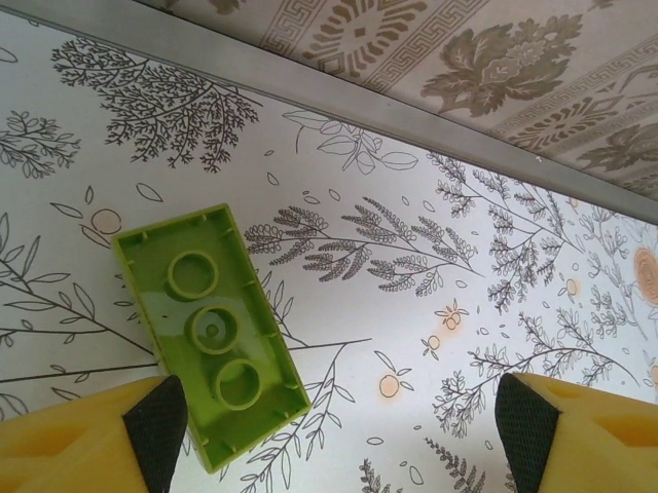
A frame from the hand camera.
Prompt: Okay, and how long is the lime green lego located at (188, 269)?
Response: 6.5 cm

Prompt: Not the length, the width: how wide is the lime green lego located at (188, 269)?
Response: 3.1 cm

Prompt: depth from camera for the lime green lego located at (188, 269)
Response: 11.1 cm

